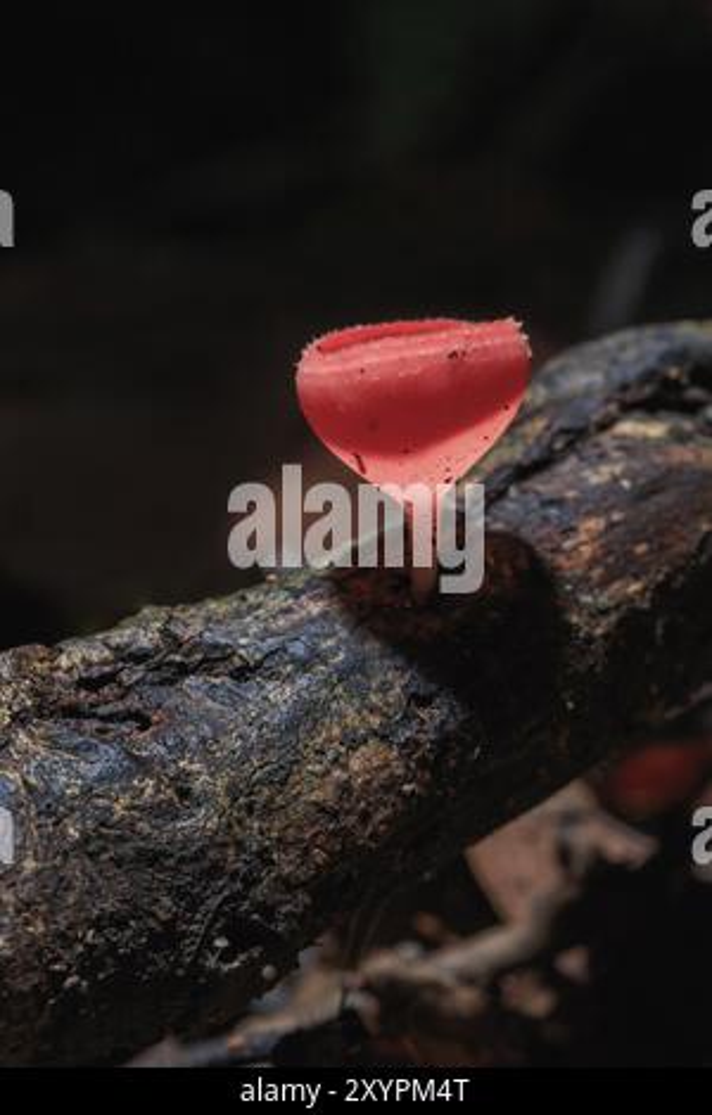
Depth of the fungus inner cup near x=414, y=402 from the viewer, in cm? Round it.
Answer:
25 centimeters
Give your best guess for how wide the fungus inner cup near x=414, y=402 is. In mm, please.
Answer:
28 millimeters
